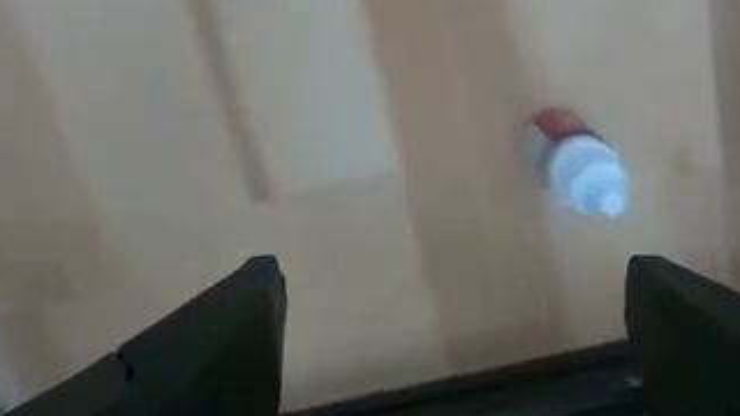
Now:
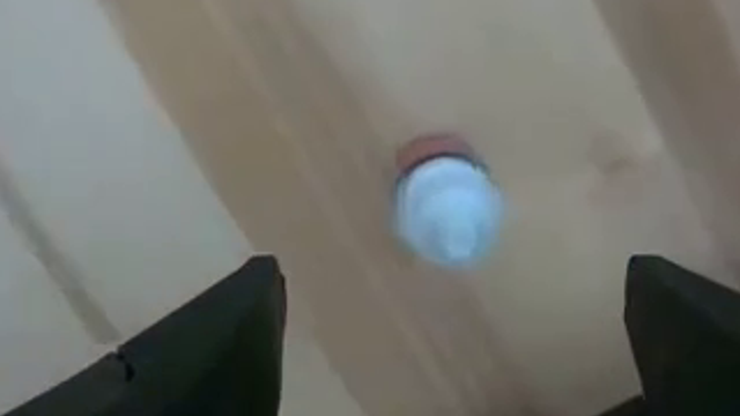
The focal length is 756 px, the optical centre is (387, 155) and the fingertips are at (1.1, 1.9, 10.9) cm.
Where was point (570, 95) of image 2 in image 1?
[672, 108]
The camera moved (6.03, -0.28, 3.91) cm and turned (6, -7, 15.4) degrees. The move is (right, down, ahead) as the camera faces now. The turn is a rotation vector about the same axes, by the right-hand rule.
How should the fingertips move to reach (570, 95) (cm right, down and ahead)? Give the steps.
Match in image 1: (672, 108)
Lens distortion: small
Without the rotation = (672, 108) rotated by (-6, 7, -15.4) degrees = (766, 96)
Shift in x = 766 − 570 = 196 px
Pixels from centre = 766 − 387 = 379 px
Depth = (focal length × move right − pixels from centre × move ahead) ÷ shift = (756 × 6.03 − 379 × 3.91) ÷ 196 = (4558.68 − 1481.89) ÷ 196 = 3076.79 ÷ 196 = 15.7 cm
Right of the camera = (x − centre x) × depth ÷ focal length = (570 − 387) × 15.7 ÷ 756 = 3.8 cm
Down from the camera = (y − centre y) × depth ÷ focal length = (95 − 155) × 15.7 ÷ 756 = -1.2 cm
Offset = (right, down, depth) − fingertips = (3.8, -1.2, 15.7) − (1.1, 1.9, 10.9) = (2.7, -3.1, 4.8) cm
Between the fingers? no
